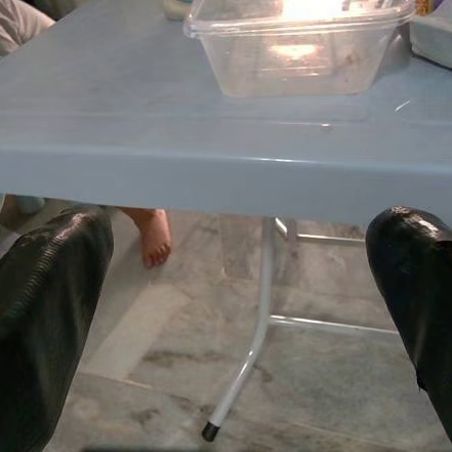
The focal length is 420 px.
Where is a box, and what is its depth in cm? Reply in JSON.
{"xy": [284, 27], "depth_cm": 21.8}
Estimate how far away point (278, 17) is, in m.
0.220
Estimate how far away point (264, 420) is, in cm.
80.8
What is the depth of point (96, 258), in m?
0.092
